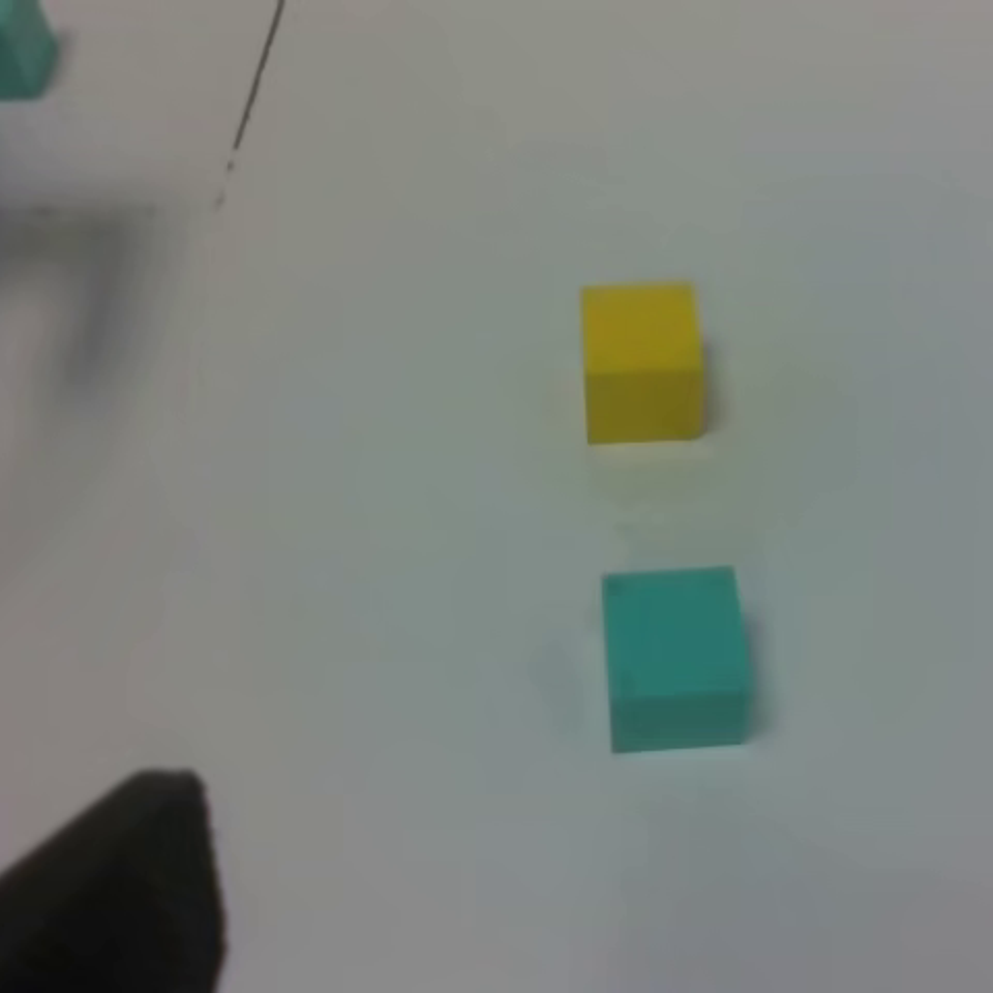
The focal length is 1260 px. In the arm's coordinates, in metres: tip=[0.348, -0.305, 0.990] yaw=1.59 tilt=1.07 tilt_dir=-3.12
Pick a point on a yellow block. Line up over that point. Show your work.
Yellow block: pixel (644, 363)
Going straight down, the gripper lands: below the image
Error right in the image ≈ 0.018 m
Error up in the image ≈ 0.238 m
Image right, in the arm's axes = (cos(yaw), sin(yaw)) = (cos(1.59), sin(1.59)) = (-0.019, 1.000)
Image up, in the arm's axes = (-sin(yaw), cos(yaw)) = (-1.000, -0.019)
Move = error right × image right + error up × image up = 0.018 × (-0.019, 1.000) + 0.238 × (-1.000, -0.019) = (-0.238, 0.013) m
New position = tip + move = (0.348, -0.305) + (-0.238, 0.013) = (0.110, -0.292) m
Length of the move = √((-0.238)² + 0.013²) = 0.238 m
Lined up already (within 0.02 m)? 0.238 ≥ 0.02, so no
